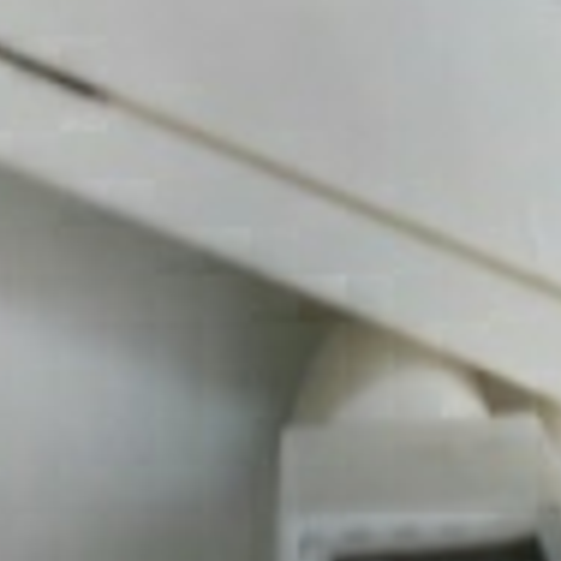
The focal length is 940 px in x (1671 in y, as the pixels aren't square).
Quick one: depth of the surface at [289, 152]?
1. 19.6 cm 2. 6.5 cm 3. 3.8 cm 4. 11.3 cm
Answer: 4. 11.3 cm
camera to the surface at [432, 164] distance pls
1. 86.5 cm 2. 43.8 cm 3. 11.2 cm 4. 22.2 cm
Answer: 3. 11.2 cm
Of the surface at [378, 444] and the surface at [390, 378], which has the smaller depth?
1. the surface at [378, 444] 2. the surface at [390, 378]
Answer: 1. the surface at [378, 444]
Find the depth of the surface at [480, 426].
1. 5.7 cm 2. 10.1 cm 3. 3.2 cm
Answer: 2. 10.1 cm
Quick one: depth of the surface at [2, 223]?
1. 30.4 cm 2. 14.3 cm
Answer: 2. 14.3 cm
